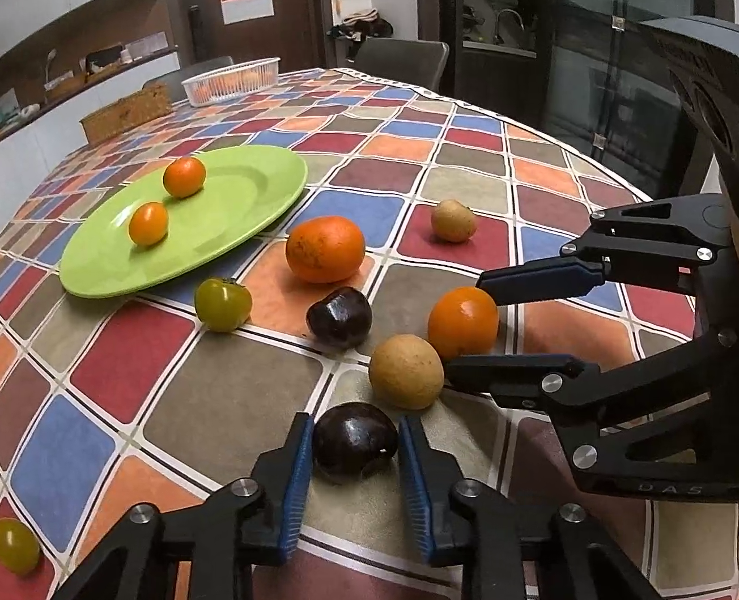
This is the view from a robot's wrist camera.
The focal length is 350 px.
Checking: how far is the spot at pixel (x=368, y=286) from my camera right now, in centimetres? 18.5 cm
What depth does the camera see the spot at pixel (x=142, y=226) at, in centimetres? 20.4 cm
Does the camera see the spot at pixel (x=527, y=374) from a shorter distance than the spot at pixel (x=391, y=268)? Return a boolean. true
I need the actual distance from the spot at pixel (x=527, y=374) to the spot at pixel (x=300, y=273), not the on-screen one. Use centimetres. 11.6 cm
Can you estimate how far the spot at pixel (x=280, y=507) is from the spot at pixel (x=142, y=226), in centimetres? 21.8 cm
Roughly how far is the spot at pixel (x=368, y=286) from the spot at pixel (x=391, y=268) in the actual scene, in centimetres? 2.0 cm
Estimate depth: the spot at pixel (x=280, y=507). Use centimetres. 7.1 cm
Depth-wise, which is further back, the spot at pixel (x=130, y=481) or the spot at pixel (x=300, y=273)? the spot at pixel (x=300, y=273)
